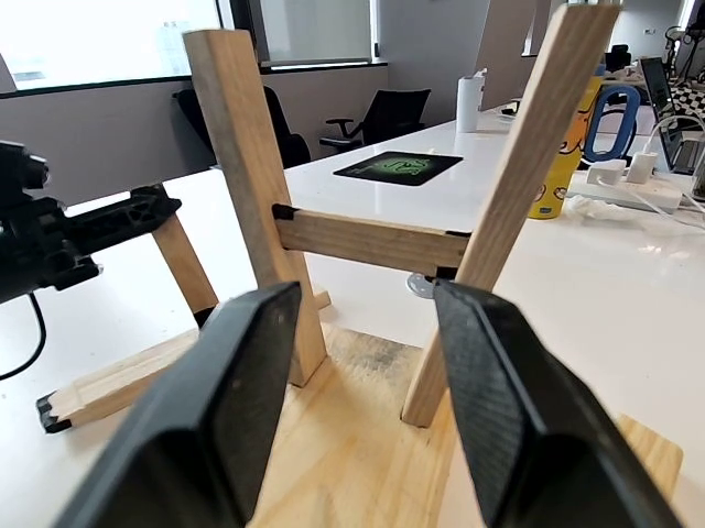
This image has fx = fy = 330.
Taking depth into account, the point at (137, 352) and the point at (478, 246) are 28cm apart.
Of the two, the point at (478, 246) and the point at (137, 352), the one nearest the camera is the point at (478, 246).
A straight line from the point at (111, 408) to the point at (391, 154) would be 87cm long.
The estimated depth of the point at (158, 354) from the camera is 28cm.
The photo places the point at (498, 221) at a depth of 15cm.
